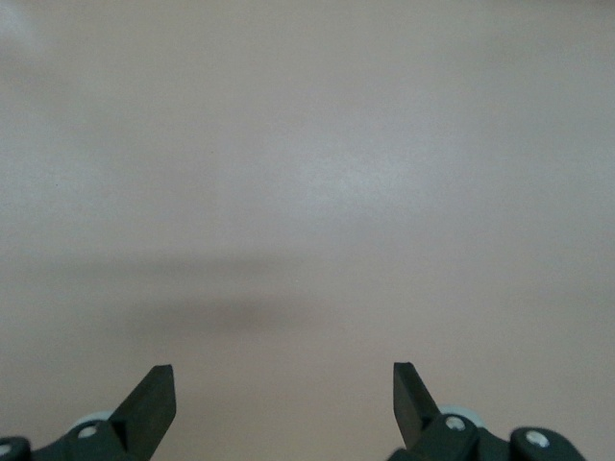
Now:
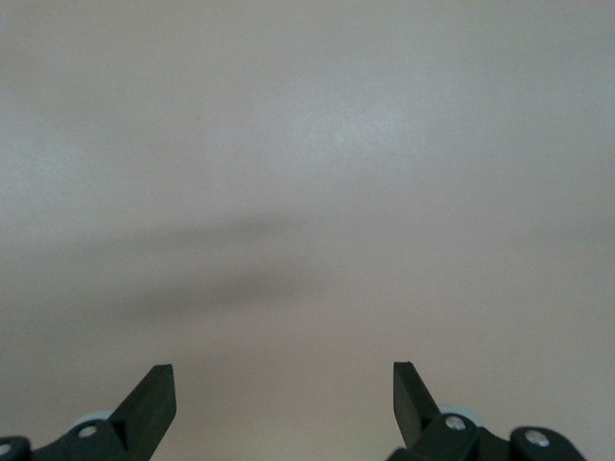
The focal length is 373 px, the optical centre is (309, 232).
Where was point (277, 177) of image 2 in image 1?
[280, 215]
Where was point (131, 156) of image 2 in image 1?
[143, 180]
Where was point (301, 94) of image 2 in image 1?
[311, 141]
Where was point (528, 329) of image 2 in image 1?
[513, 392]
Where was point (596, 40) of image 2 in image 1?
[585, 123]
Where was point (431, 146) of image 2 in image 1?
[429, 201]
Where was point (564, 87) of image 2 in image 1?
[556, 161]
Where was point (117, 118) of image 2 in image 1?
[136, 144]
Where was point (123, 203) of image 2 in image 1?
[129, 223]
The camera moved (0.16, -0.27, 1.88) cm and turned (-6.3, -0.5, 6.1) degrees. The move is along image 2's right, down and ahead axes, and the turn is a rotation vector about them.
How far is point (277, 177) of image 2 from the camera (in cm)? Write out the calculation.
Match in image 1: (280, 215)
Lens distortion: small
Without the rotation = (280, 215) rotated by (6.3, 0.5, -6.1) degrees = (279, 177)
Disparity in x = 279 - 277 = 2 px, too small to triangulate
Estimated depth ≈ 57.2 cm
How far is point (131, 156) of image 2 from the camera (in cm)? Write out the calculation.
Match in image 1: (143, 180)
Lens distortion: small
Without the rotation = (143, 180) rotated by (6.3, 0.5, -6.1) degrees = (137, 156)
Disparity in x = 137 - 131 = 6 px, too small to triangulate
Estimated depth ≈ 55.7 cm
